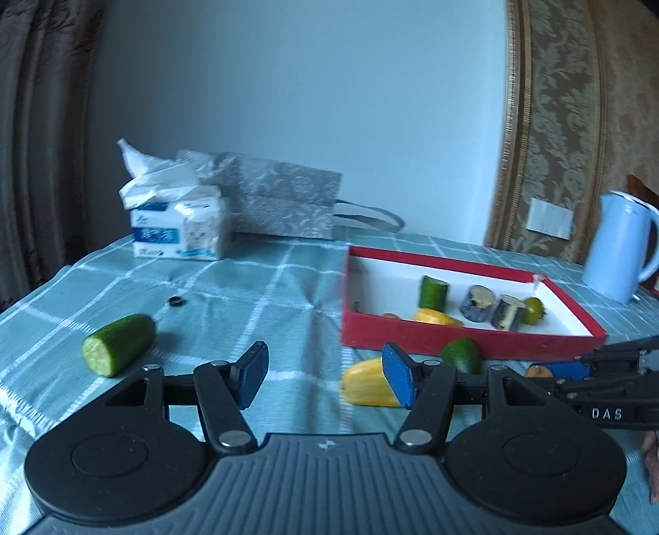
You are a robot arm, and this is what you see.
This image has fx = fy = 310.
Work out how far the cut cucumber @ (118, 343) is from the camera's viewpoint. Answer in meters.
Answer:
It's roughly 0.181 m from the lens.
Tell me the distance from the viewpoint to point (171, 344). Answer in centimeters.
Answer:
I'd estimate 22.9 cm.
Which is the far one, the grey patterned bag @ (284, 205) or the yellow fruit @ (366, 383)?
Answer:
The farther one is the grey patterned bag.
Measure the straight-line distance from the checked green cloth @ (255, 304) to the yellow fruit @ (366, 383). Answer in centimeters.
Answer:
Estimated: 15.5 cm.
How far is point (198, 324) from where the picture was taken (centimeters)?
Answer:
The camera is 26.1 cm from point (198, 324).
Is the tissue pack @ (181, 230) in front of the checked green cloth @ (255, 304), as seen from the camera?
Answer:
nope
